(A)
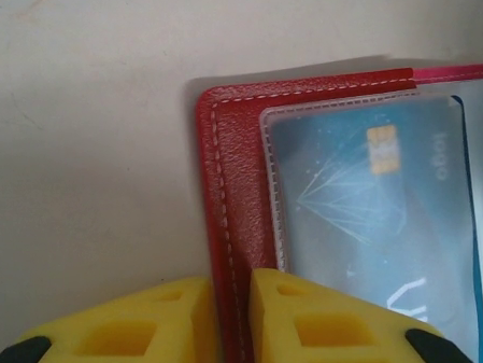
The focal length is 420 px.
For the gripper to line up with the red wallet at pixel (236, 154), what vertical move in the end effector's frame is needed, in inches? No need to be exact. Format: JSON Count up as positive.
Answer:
{"up_in": 1}
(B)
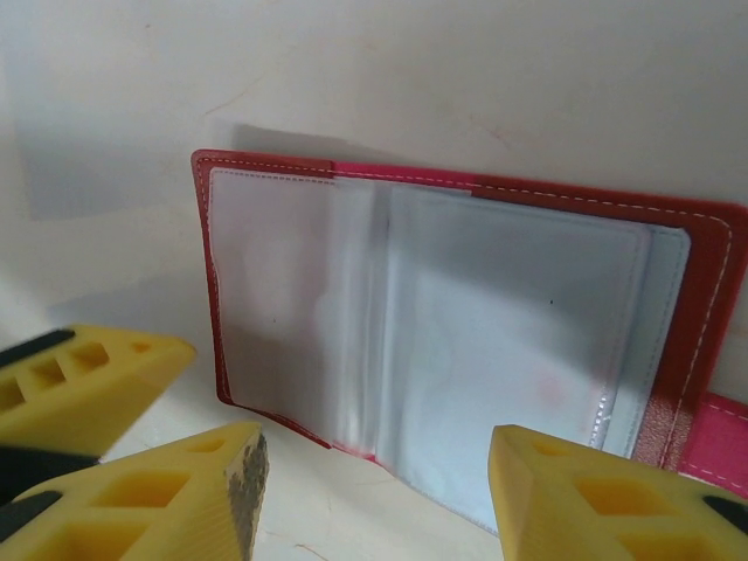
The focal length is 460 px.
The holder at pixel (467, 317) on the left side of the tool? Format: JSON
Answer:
{"value": false}
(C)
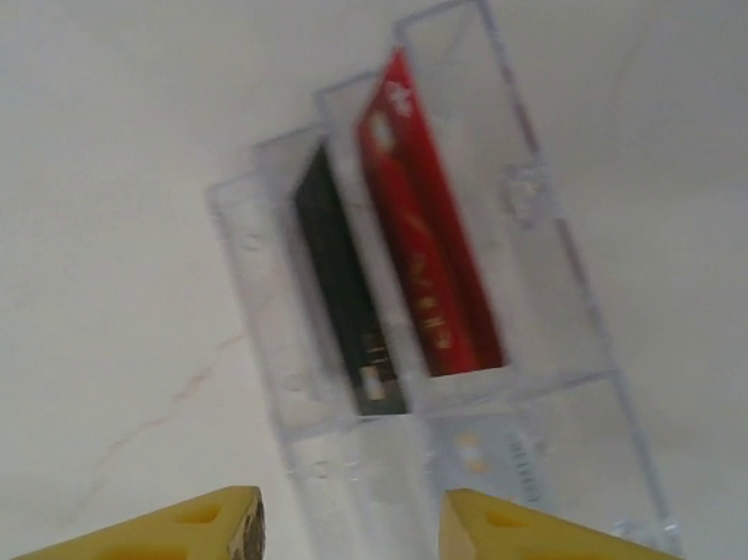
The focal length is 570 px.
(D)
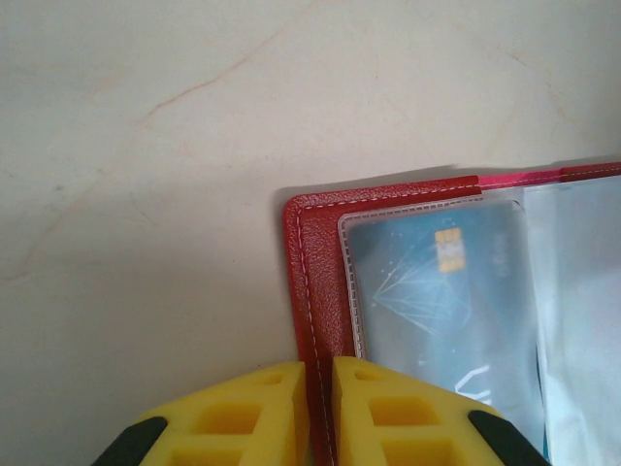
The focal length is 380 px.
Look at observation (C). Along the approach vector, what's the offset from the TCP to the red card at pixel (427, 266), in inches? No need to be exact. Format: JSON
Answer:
{"value_in": 3}
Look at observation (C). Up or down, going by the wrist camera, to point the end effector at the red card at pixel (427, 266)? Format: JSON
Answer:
{"value": "up"}
